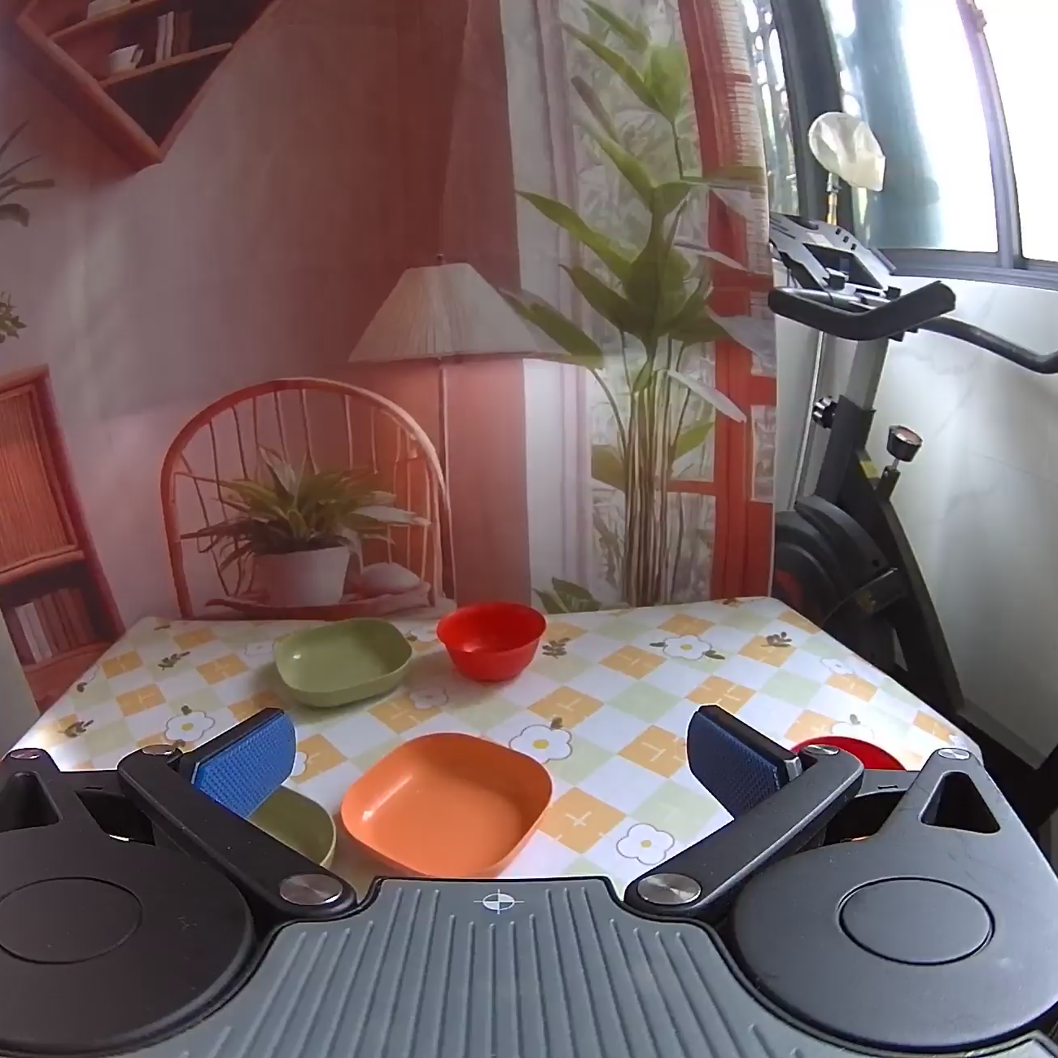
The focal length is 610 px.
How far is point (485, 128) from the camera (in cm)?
63.4
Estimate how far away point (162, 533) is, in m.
0.786
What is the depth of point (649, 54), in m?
0.611
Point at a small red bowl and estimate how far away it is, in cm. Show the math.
Pixel: (485, 655)
Opposite edges: (440, 642), (538, 642)
Apparent size = 538 - 440 = 98 px
Physical size: about 10.6 cm
Distance from the camera = focal length * physical size / apparent size = 610 * 10.6 / 98 = 66.0 cm
